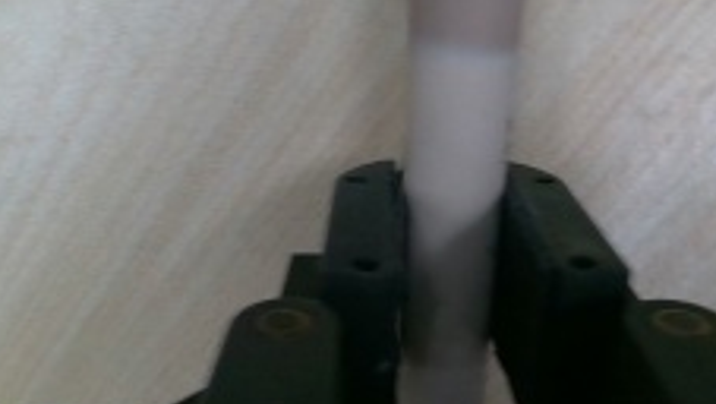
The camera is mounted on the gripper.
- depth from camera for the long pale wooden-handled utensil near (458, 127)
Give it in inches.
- Its depth is about 3.3 in.
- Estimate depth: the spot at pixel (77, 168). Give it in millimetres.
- That's 116 mm.
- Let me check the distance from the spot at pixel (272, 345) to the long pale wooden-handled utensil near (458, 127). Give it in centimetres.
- That's roughly 3.4 cm.
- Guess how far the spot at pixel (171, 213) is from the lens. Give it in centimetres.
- The camera is 11.5 cm from the spot at pixel (171, 213).
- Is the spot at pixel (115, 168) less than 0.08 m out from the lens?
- No
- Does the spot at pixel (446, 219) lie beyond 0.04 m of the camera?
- Yes
